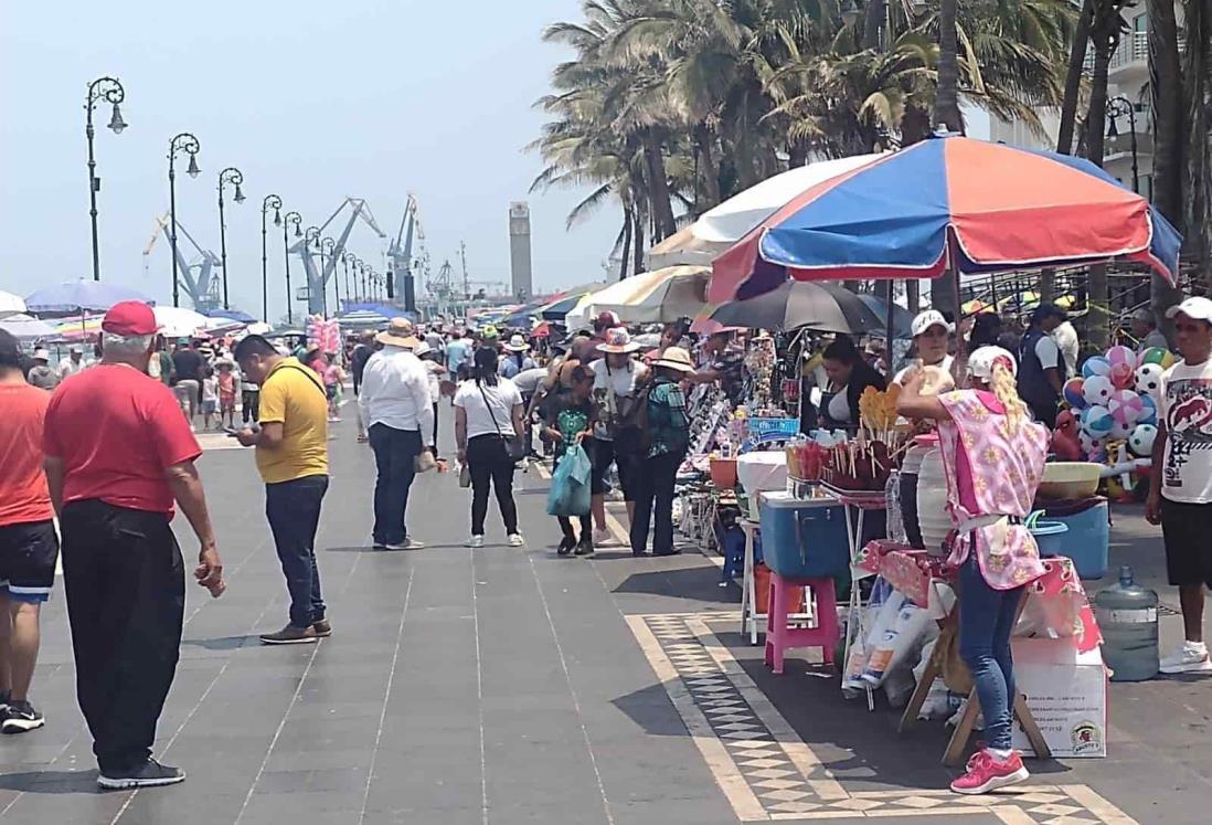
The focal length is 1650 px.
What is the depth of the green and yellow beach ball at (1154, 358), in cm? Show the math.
Edge pixels: (1139, 353), (1174, 361)
Actual size ≈ 34.9 cm
Apparent size = √((1174 − 1139)² + (361 − 353)²) = 36 px
Depth = focal length × actual size / apparent size = 1650 × 34.9 / 36 = 1599.6 cm
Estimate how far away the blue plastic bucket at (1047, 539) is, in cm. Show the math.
Edge pixels: (1030, 530), (1068, 530)
Actual size ≈ 16.7 cm
Apparent size = 1068 − 1030 = 38 px
Depth = focal length × actual size / apparent size = 1650 × 16.7 / 38 = 725.1 cm
